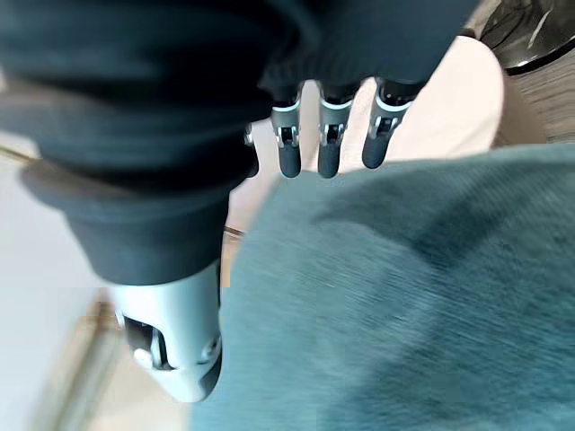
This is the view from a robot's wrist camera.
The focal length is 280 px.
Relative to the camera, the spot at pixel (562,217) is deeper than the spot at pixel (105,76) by 7.4 cm.
